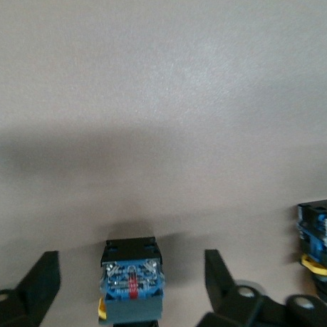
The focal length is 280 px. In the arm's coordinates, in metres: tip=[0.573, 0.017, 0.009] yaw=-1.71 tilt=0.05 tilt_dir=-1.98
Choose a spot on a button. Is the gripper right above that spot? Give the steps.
Button: at (132, 284)
Spot straight below the gripper: (131, 257)
Offset right in the image ≈ 0.000 m
Offset up in the image ≈ -0.008 m
Image right, in the arm's axes = (cos(yaw), sin(yaw)) = (cos(-1.71), sin(-1.71)) = (-0.139, -0.990)
Image up, in the arm's axes = (-sin(yaw), cos(yaw)) = (0.990, -0.139)
Move = offset right × image right + offset up × image up = 0.000 × (-0.139, -0.990) + (-0.008) × (0.990, -0.139) = (-0.008, 0.001) m
Target = tip + move = (0.573, 0.017) + (-0.008, 0.001) = (0.565, 0.018) m
Length of the move = √((-0.008)² + 0.001²) = 0.008 m
Lined up (within 0.02 m)? 0.008 < 0.02, so yes
